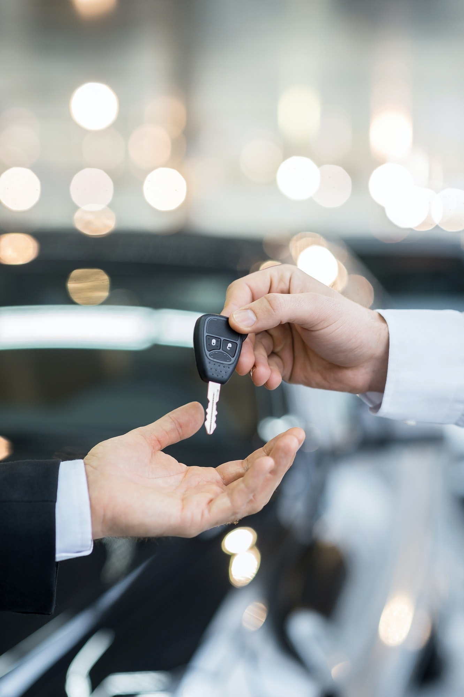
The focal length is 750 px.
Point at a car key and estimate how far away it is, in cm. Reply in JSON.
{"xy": [216, 357], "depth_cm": 57.5}
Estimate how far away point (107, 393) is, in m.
0.83
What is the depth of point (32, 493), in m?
0.52
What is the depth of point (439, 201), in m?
0.79
